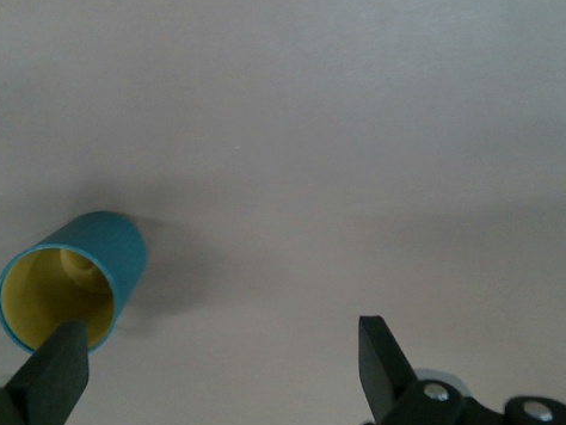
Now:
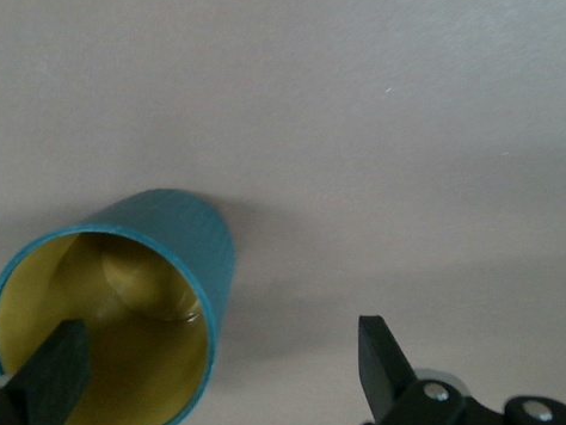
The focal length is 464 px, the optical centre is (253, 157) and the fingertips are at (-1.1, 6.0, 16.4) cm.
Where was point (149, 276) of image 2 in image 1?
[89, 267]
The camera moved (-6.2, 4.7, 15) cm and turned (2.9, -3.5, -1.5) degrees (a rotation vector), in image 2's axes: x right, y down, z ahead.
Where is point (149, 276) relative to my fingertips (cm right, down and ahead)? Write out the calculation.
In image 1: (89, 267)
Lens distortion: small
With the camera's turn undone = (89, 267) rotated by (-2.9, 3.5, 1.5) degrees = (115, 286)
Shift in x = 115 − 149 = -34 px
Pixels from centre = 115 − 253 = -138 px
Depth = (focal length × move right − pixels from centre × move ahead) ÷ shift = (464 × (-6.2) − (-138) × 15) ÷ (-34) = (-2876.8 − (-2070)) ÷ (-34) = -806.8 ÷ (-34) = 23.7 cm
Right of the camera = (x − centre x) × depth ÷ focal length = (149 − 253) × 23.7 ÷ 464 = -5.3 cm
Down from the camera = (y − centre y) × depth ÷ focal length = (276 − 157) × 23.7 ÷ 464 = 6.1 cm
From the fingertips = (right, down, depth) − fingertips = (-5.3, 6.1, 23.7) − (-1.1, 6.0, 16.4) = (-4.2, 0.1, 7.3) cm
Between the fingers? no
